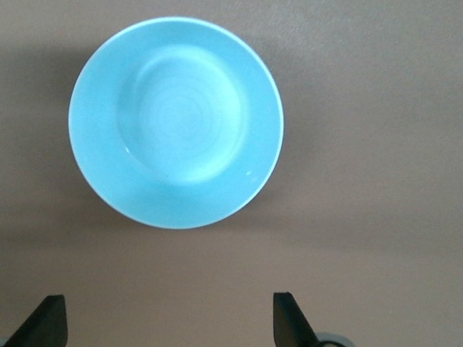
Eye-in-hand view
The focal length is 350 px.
Lining up the fingers on the blue bowl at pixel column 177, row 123 means moving them 0.001 metres to the right and 0.084 metres up.
In the gripper's forward direction, the gap from the tips to the blue bowl measures 0.082 metres.
